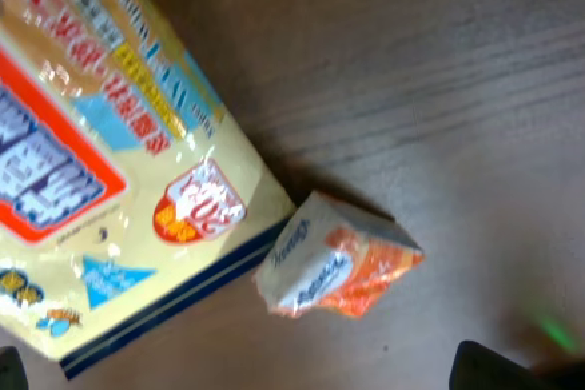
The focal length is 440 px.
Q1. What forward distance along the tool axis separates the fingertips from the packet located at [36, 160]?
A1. 0.056 m

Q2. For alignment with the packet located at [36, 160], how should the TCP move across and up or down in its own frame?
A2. Left: 0.063 m / up: 0.028 m

